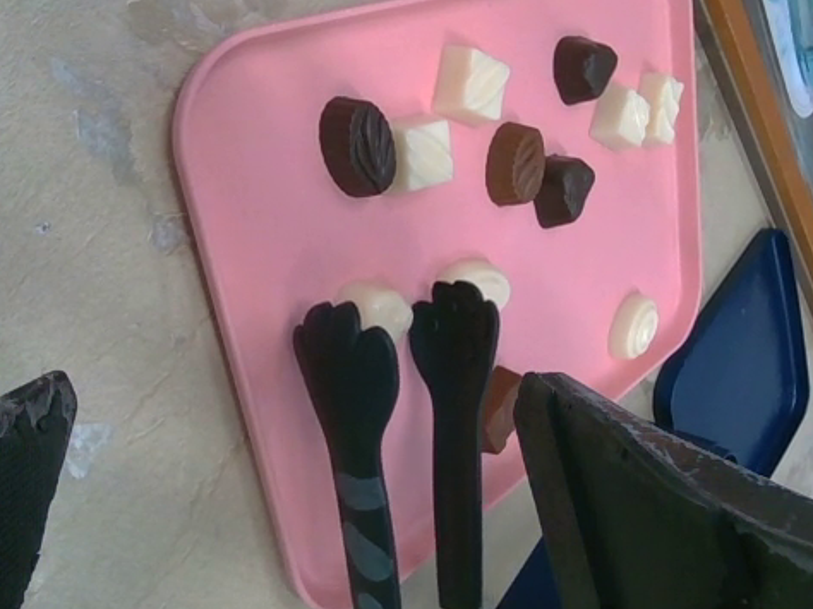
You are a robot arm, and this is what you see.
<question>From the fingertips, how far forward (along the gripper axis) is the pink tray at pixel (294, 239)?</question>
<answer>roughly 97 mm</answer>
<question>How far should you strafe to line up with the pink tray?</question>
<answer>11 mm left</answer>
